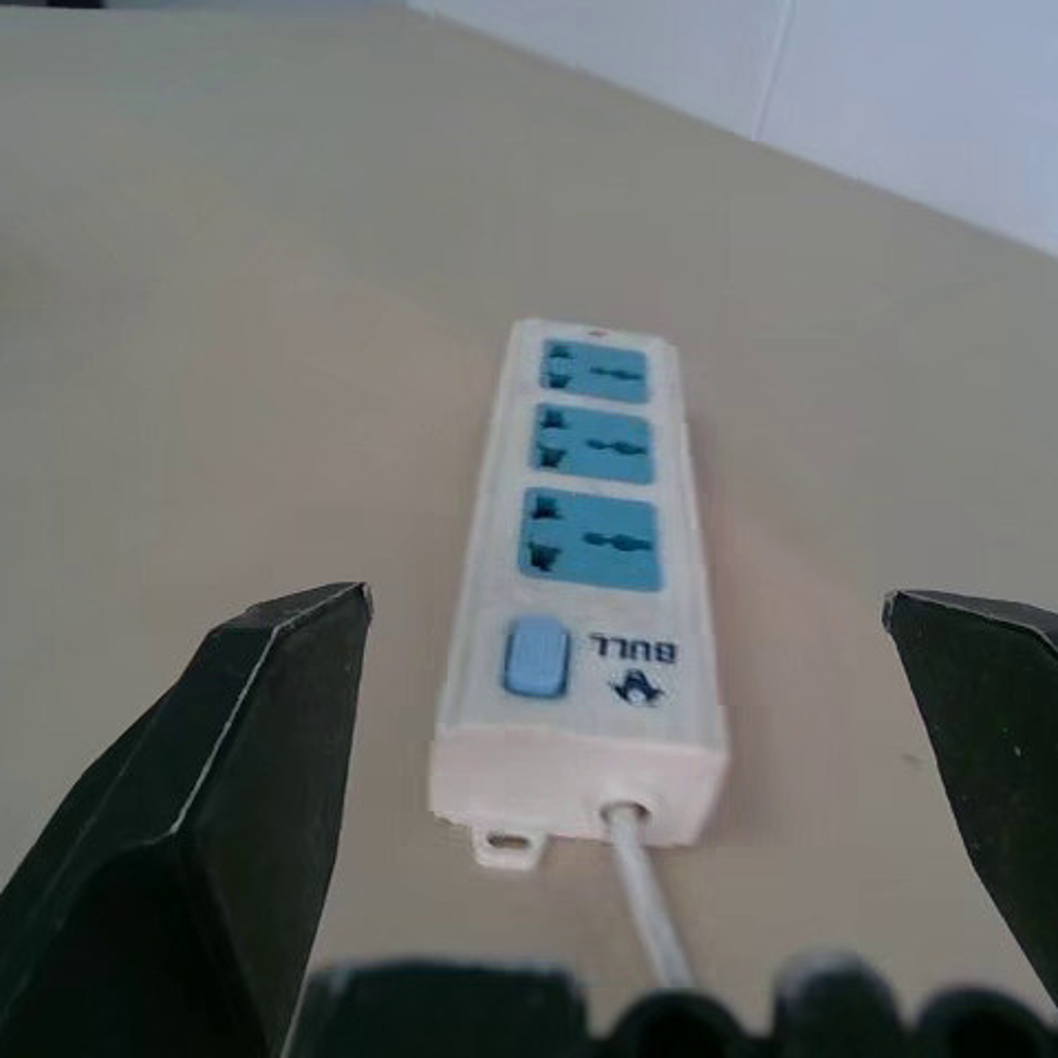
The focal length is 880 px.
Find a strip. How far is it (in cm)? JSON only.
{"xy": [580, 565], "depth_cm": 20.2}
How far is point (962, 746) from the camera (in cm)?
8.7
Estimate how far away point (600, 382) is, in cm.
27.0
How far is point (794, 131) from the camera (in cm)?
55.9
